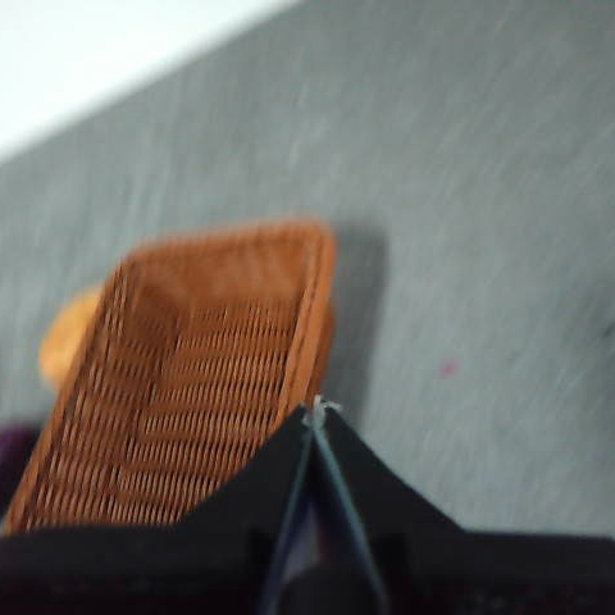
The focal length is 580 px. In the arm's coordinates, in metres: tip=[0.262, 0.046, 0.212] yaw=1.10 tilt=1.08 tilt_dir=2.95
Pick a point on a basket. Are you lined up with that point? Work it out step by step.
Basket: at (209, 372)
Spot straight below the gripper: (506, 582)
Gap right in the image: about -0.170 m
Gap up in the image: about 0.142 m
Image right, in the arm's axes = (cos(yaw), sin(yaw)) = (cos(1.10), sin(1.10)) = (0.454, 0.891)
Image up, in the arm's axes = (-sin(yaw), cos(yaw)) = (-0.891, 0.454)
Move = gap right * image right + gap up * image up = -0.170 * (0.454, 0.891) + 0.142 * (-0.891, 0.454) = (-0.204, -0.087) m
Target = tip + move = (0.262, 0.046) + (-0.204, -0.087) = (0.058, -0.041) m
Distance to move = sqrt((-0.204)^2 + (-0.087)^2) = 0.222 m
Lined up (within 0.02 m)? 0.222 >= 0.02, so no
